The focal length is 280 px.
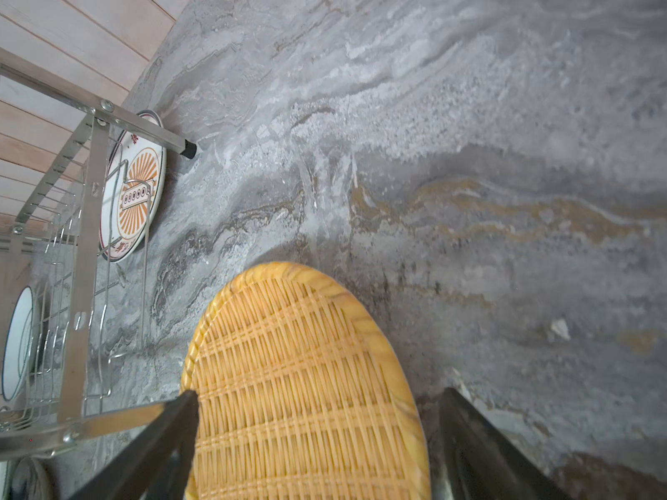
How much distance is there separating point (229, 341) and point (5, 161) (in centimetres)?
66.6

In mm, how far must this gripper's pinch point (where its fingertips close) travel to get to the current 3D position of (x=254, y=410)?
110

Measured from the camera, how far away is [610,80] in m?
0.119

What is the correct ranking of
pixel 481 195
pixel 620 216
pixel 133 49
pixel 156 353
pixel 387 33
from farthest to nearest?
pixel 133 49, pixel 156 353, pixel 387 33, pixel 481 195, pixel 620 216

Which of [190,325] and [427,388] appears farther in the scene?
[190,325]

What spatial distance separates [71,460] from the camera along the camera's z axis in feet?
1.139

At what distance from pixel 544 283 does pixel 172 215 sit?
31.9 centimetres

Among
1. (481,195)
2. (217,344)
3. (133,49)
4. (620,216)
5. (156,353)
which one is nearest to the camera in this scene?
(620,216)

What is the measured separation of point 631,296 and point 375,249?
0.332 ft

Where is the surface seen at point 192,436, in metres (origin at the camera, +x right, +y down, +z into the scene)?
(-0.039, 0.048, 0.075)

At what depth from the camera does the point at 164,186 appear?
0.314 m

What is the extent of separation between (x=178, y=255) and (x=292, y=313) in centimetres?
17.4

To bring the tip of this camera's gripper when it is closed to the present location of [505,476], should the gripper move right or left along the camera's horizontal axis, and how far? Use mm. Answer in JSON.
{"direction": "right", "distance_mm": 46}

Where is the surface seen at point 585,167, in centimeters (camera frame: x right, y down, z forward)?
(10.2, -3.1, 11.9)

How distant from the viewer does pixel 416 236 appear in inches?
5.96

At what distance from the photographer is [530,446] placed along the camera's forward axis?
0.116 meters

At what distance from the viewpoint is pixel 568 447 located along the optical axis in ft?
0.363

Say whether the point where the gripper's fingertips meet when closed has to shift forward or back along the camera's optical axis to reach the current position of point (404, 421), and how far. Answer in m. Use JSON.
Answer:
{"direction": "forward", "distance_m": 0.025}

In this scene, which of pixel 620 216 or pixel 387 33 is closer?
pixel 620 216

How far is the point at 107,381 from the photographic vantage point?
322 mm

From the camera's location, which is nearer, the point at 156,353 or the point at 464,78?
the point at 464,78

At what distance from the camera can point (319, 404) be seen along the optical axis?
15.6cm

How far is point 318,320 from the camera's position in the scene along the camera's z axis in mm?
157

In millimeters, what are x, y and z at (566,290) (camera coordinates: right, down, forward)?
(92, 15, 117)

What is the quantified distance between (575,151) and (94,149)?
1.039ft

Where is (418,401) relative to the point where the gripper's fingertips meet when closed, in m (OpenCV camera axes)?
(0.048, 0.020, 0.046)
